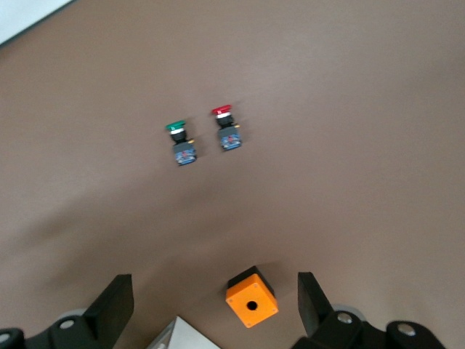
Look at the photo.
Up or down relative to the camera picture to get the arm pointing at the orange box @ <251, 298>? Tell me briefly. Down from the camera's view.
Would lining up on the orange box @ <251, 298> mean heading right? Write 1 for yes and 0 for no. 1
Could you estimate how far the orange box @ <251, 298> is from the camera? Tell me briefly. It's 54.1 cm away.
